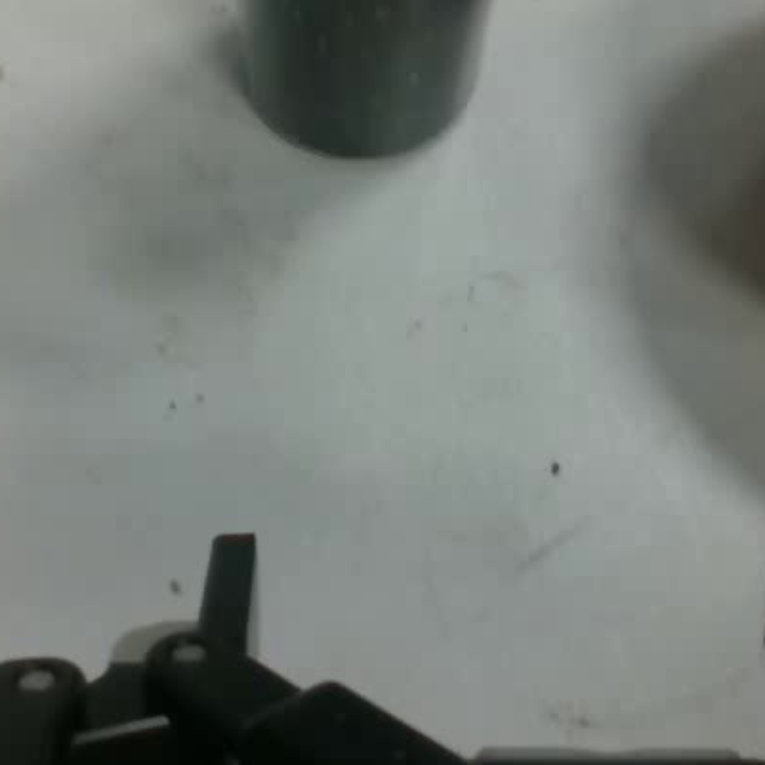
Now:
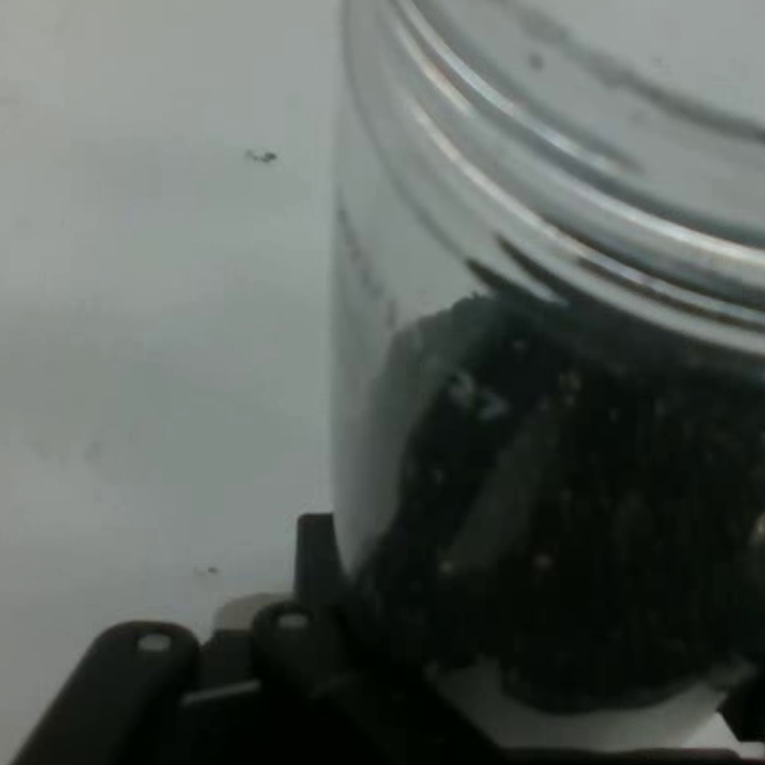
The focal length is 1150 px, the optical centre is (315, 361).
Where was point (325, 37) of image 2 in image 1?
out of view
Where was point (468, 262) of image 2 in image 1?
out of view
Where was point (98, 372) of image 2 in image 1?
out of view
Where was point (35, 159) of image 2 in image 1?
out of view
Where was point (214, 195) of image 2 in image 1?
out of view
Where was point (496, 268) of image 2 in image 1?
out of view
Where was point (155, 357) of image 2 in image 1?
out of view
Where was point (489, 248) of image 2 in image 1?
out of view
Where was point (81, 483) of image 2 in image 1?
out of view
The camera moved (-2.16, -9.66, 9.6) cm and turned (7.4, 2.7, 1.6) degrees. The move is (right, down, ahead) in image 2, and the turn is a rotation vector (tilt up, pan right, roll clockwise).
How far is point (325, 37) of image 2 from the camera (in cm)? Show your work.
Match in image 1: out of view, so can't triangulate
Estimated depth ~ 31.0 cm
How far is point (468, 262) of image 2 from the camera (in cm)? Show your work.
Match in image 1: out of view, so can't triangulate
Estimated depth ~ 27.2 cm
